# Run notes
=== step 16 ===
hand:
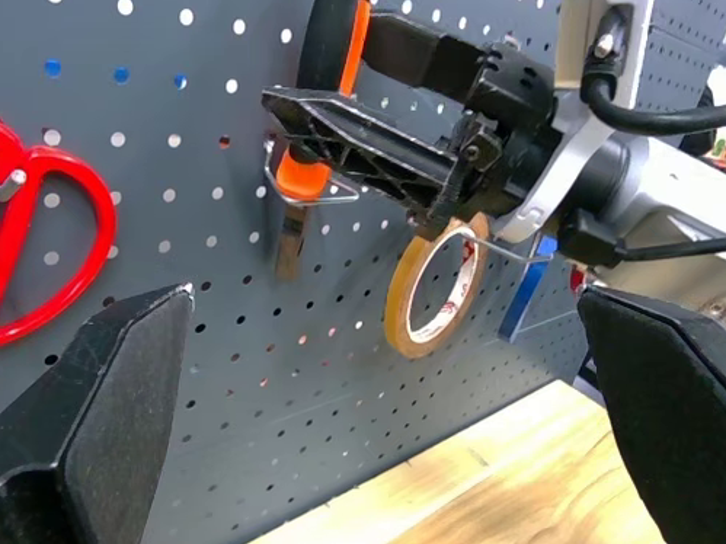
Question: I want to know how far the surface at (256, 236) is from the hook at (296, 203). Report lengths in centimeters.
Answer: 3.8 cm

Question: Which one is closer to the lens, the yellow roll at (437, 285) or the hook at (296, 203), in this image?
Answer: the hook

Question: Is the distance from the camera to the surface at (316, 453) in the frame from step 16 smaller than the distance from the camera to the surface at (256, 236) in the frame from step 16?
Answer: no

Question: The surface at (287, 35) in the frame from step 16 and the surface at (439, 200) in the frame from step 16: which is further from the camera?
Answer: the surface at (287, 35) in the frame from step 16

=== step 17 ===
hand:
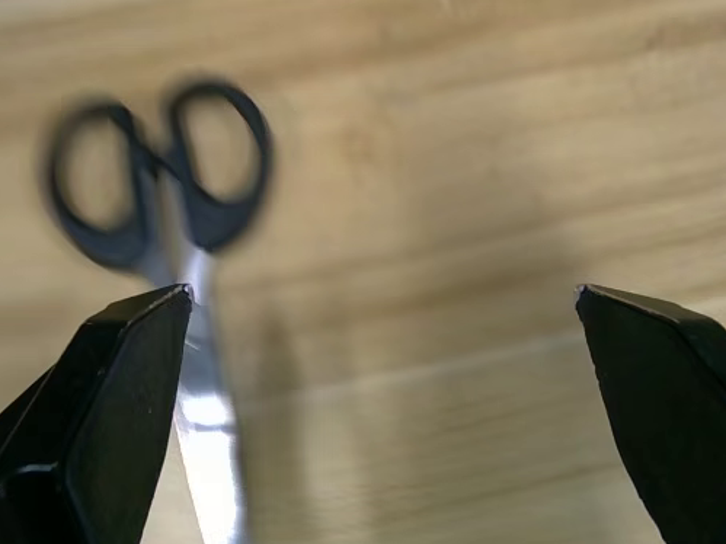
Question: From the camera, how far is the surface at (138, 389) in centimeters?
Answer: 7.7 cm

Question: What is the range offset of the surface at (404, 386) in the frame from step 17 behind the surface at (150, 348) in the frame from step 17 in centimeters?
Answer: 7.1 cm

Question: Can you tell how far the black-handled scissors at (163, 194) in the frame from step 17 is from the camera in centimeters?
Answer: 16.0 cm

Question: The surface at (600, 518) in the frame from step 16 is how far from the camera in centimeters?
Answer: 48.3 cm

